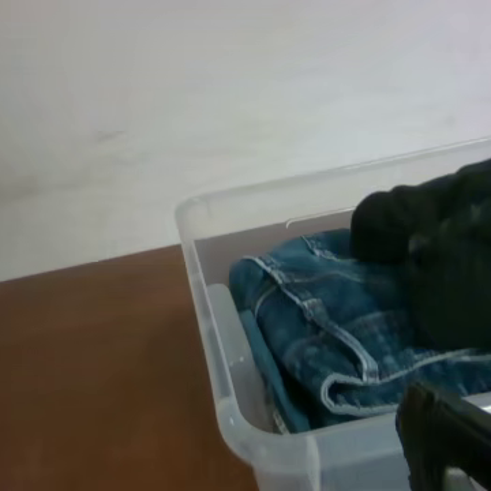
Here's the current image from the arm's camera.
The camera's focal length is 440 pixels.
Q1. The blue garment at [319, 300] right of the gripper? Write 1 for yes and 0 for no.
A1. 1

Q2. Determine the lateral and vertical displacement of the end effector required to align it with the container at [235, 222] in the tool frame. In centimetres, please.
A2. Right: 4.6 centimetres, down: 8.9 centimetres

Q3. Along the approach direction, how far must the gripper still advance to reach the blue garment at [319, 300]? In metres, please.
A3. Around 0.166 metres

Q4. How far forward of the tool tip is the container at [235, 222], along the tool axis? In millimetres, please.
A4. Around 307 millimetres

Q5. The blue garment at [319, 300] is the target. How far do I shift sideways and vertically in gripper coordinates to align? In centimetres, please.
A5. Right: 8.5 centimetres, down: 8.2 centimetres

